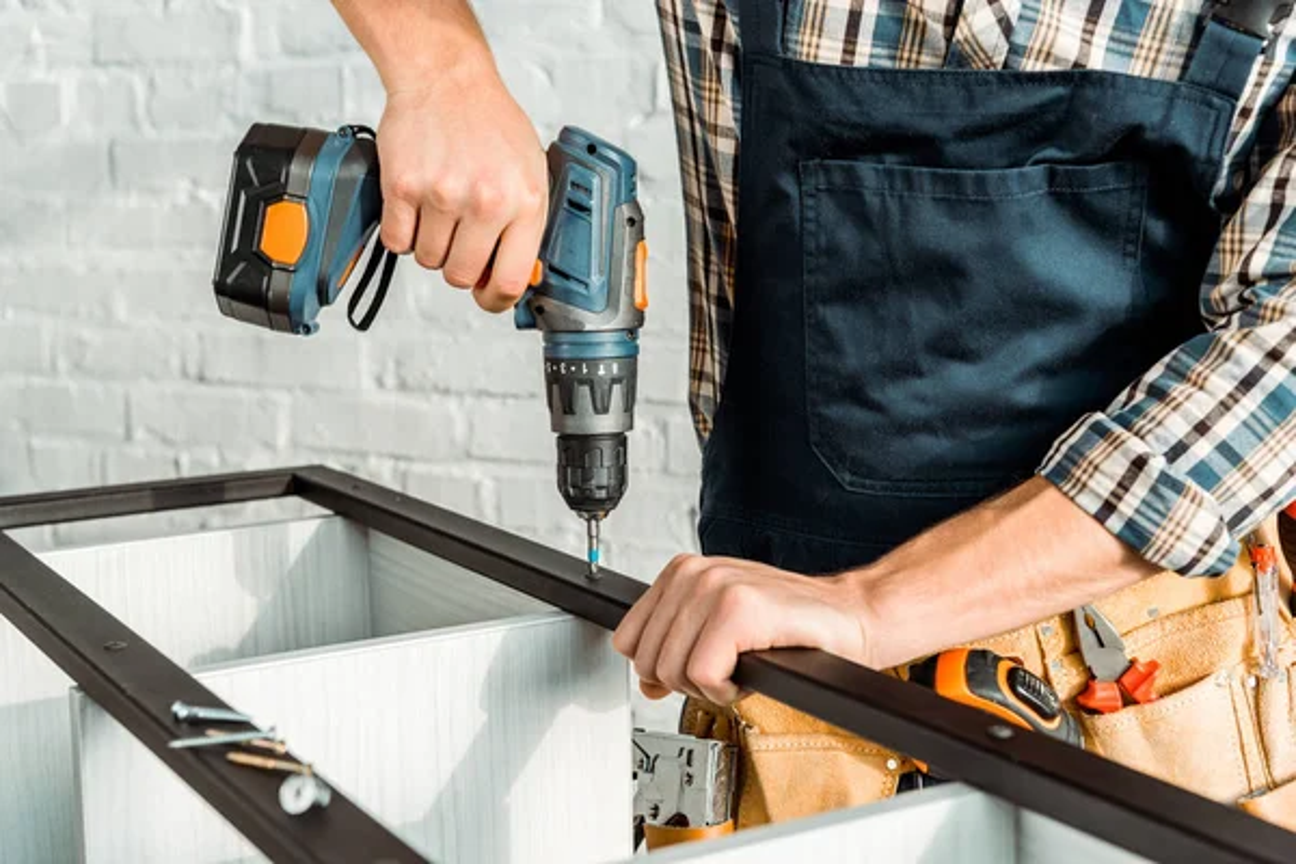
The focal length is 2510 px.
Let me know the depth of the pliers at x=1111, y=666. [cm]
158.5
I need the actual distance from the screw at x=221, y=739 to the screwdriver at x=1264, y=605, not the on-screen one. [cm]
69.5
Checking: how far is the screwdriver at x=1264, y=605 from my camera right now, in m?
1.610
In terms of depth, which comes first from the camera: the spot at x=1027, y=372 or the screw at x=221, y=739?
screw at x=221, y=739
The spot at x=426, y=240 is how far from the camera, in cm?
167.7
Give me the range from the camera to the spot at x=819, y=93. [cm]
163.5
